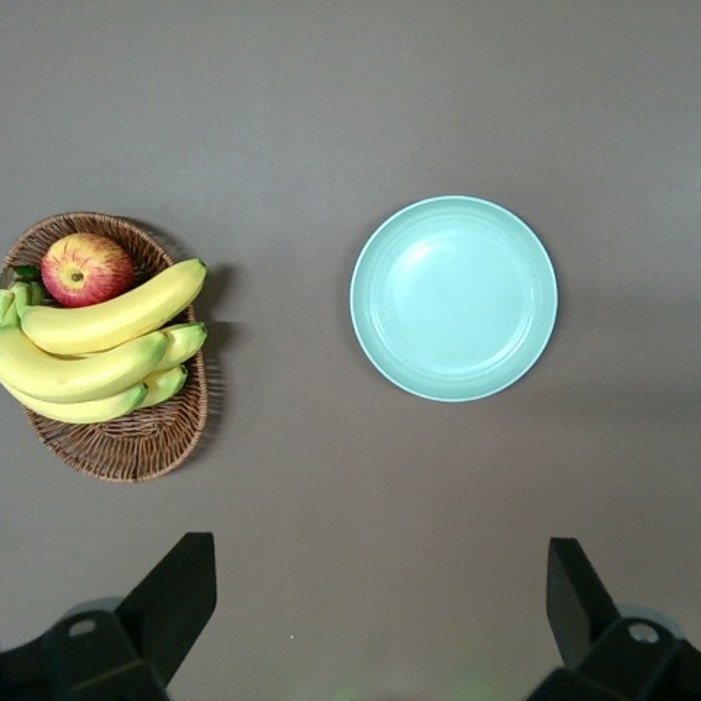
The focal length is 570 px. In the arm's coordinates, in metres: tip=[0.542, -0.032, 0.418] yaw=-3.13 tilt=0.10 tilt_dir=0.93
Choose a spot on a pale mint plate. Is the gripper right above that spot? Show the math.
Pale mint plate: at (454, 295)
Going straight down, the gripper lands at: (432, 349)
Error right in the picture: about 0.023 m
Error up in the picture: about 0.053 m
Picture right, in the arm's axes = (cos(yaw), sin(yaw)) = (cos(-3.13), sin(-3.13)) = (-1.000, -0.012)
Picture up, in the arm's axes = (-sin(yaw), cos(yaw)) = (0.012, -1.000)
Move = error right * picture right + error up * picture up = 0.023 * (-1.000, -0.012) + 0.053 * (0.012, -1.000) = (-0.022, -0.053) m
New position = tip + move = (0.542, -0.032) + (-0.022, -0.053) = (0.520, -0.085) m
Distance to move = sqrt((-0.022)^2 + (-0.053)^2) = 0.057 m
Lined up (within 0.02 m)? 0.057 >= 0.02, so no
